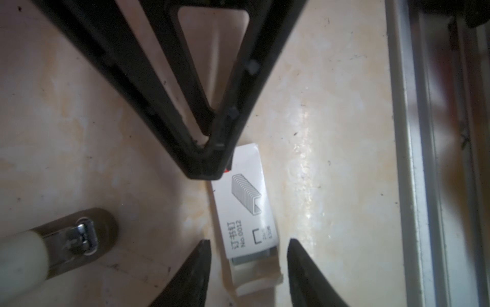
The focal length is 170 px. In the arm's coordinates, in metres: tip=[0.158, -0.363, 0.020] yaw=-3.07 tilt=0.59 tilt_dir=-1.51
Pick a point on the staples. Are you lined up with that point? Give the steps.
Staples: at (252, 258)
Spot straight below the gripper: (247, 251)
Offset right in the image ~ 0.003 m
Offset up in the image ~ -0.003 m
Image right, in the arm's axes = (cos(yaw), sin(yaw)) = (cos(-3.07), sin(-3.07)) = (-0.997, -0.072)
Image up, in the arm's axes = (-sin(yaw), cos(yaw)) = (0.072, -0.997)
Move = offset right * image right + offset up * image up = 0.003 * (-0.997, -0.072) + (-0.003) * (0.072, -0.997) = (-0.003, 0.003) m
Goal = tip + move = (0.158, -0.363) + (-0.003, 0.003) = (0.155, -0.360) m
Distance to move = sqrt((-0.003)**2 + 0.003**2) = 0.004 m
Lined up (within 0.02 m)? 0.004 < 0.02, so yes
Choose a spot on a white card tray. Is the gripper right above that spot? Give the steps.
White card tray: at (258, 279)
Spot straight below the gripper: (247, 251)
Offset right in the image ~ 0.006 m
Offset up in the image ~ -0.012 m
Image right, in the arm's axes = (cos(yaw), sin(yaw)) = (cos(-3.07), sin(-3.07)) = (-0.997, -0.072)
Image up, in the arm's axes = (-sin(yaw), cos(yaw)) = (0.072, -0.997)
Move = offset right * image right + offset up * image up = 0.006 * (-0.997, -0.072) + (-0.012) * (0.072, -0.997) = (-0.007, 0.012) m
Goal = tip + move = (0.158, -0.363) + (-0.007, 0.012) = (0.151, -0.351) m
Distance to move = sqrt((-0.007)**2 + 0.012**2) = 0.014 m
Lined up (within 0.02 m)? 0.014 < 0.02, so yes
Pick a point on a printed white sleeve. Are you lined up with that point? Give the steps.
Printed white sleeve: at (245, 202)
Spot straight below the gripper: (247, 251)
Offset right in the image ~ -0.001 m
Offset up in the image ~ 0.025 m
Image right, in the arm's axes = (cos(yaw), sin(yaw)) = (cos(-3.07), sin(-3.07)) = (-0.997, -0.072)
Image up, in the arm's axes = (-sin(yaw), cos(yaw)) = (0.072, -0.997)
Move = offset right * image right + offset up * image up = -0.001 * (-0.997, -0.072) + 0.025 * (0.072, -0.997) = (0.003, -0.025) m
Goal = tip + move = (0.158, -0.363) + (0.003, -0.025) = (0.161, -0.388) m
Distance to move = sqrt(0.003**2 + (-0.025)**2) = 0.025 m
Lined up (within 0.02 m)? 0.025 >= 0.02, so no
